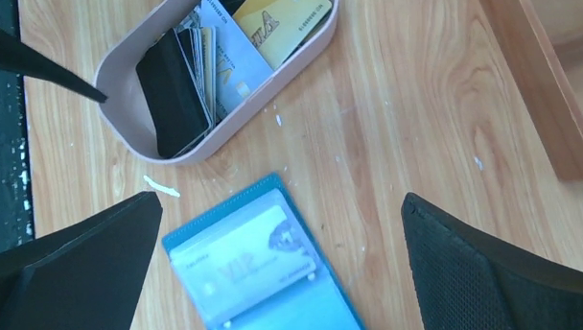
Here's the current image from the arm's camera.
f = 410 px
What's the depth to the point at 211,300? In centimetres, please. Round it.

30

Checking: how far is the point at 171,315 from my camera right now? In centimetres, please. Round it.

32

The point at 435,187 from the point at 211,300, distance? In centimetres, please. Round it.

18

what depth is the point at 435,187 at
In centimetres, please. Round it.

30

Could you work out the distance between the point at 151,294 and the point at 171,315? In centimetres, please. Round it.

2

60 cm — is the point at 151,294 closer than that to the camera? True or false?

true

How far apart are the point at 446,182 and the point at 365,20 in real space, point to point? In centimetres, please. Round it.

14

